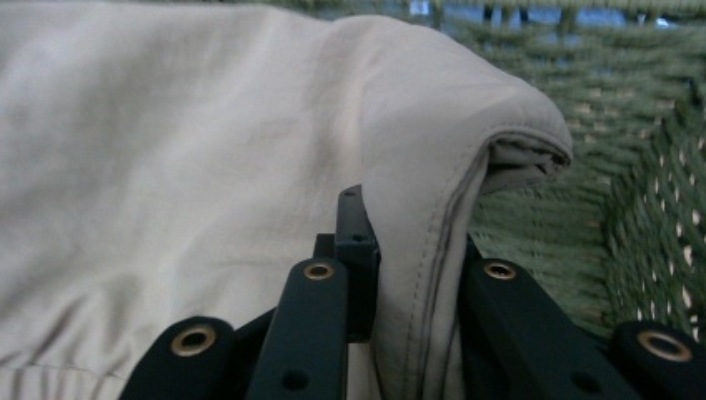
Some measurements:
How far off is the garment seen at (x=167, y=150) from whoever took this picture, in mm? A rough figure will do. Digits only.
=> 153
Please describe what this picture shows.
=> A black robotic gripper is holding the stitched edge of a pale beige fabric item in front of a green woven surface.
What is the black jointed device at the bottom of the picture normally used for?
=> It is normally used for grasping and holding objects.
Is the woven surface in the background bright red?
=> No, it is green.
